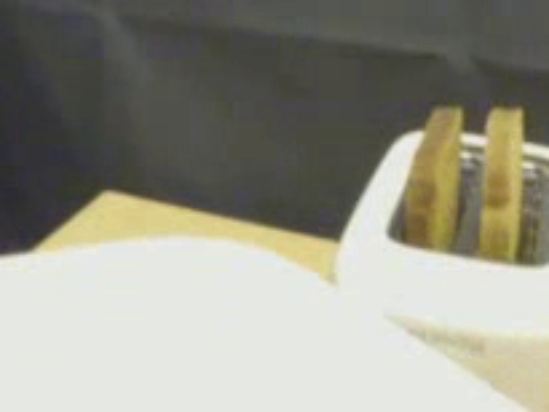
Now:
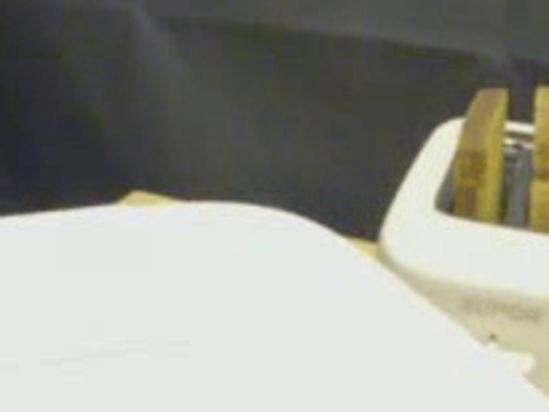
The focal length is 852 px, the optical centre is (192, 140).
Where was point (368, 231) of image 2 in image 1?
[326, 249]
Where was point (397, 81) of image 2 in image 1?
[361, 82]
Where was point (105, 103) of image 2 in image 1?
[75, 104]
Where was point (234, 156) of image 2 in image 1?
[200, 156]
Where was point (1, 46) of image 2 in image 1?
out of view
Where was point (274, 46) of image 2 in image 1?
[241, 49]
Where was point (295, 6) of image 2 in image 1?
[261, 10]
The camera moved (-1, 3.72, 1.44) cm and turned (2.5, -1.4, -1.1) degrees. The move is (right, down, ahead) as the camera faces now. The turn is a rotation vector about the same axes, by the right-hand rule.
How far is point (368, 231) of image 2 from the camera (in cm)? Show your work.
Match in image 1: (326, 249)
Lens distortion: too large to triangulate
Estimated depth ≈ 78.3 cm
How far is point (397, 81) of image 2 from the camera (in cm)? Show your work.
Match in image 1: (361, 82)
Lens distortion: too large to triangulate
Estimated depth ≈ 73.2 cm
